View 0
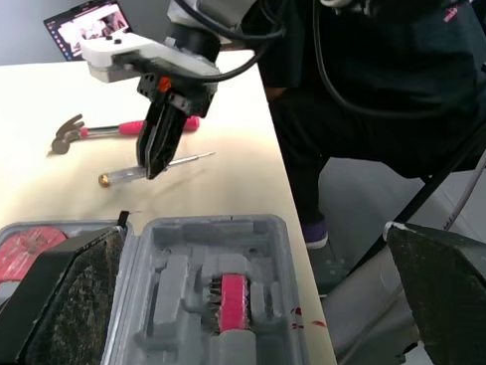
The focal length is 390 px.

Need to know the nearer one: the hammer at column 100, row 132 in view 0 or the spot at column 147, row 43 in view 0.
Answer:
the spot at column 147, row 43 in view 0
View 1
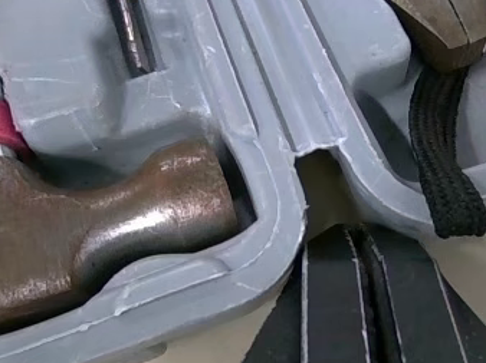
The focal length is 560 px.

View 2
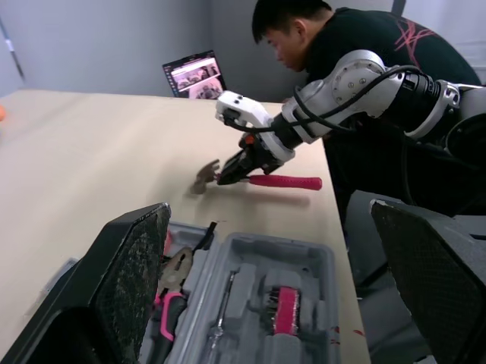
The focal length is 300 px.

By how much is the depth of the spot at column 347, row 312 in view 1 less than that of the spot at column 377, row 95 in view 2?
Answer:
22.5 centimeters
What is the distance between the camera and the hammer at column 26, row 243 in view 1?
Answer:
8.9 centimeters
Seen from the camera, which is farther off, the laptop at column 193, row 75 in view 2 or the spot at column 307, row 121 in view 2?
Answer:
the laptop at column 193, row 75 in view 2
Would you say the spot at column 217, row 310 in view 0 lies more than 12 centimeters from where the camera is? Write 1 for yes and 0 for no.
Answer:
1
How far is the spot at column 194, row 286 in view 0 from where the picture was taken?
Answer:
26.5 centimeters
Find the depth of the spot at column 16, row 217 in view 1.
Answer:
9.0 centimeters
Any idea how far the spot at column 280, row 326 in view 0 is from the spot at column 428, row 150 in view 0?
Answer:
70.2 centimeters
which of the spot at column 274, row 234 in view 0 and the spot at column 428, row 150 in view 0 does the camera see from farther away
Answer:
the spot at column 428, row 150 in view 0
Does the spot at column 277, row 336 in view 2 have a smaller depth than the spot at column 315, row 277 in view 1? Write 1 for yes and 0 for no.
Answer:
0
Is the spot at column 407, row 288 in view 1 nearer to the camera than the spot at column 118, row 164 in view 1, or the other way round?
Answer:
the spot at column 407, row 288 in view 1
